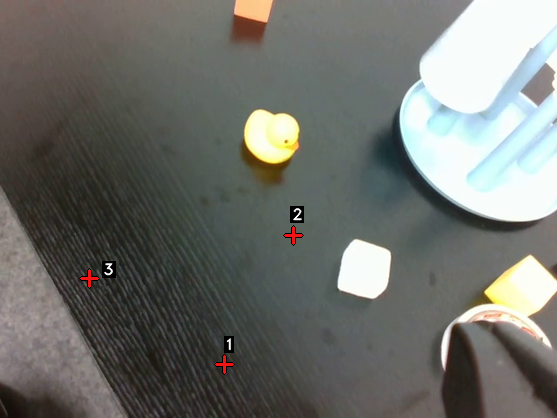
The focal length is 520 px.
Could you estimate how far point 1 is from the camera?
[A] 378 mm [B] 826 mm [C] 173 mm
[A]
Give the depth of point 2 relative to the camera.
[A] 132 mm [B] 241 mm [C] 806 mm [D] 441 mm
[D]
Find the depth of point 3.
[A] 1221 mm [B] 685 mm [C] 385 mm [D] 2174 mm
[C]
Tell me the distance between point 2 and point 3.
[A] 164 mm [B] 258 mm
[A]
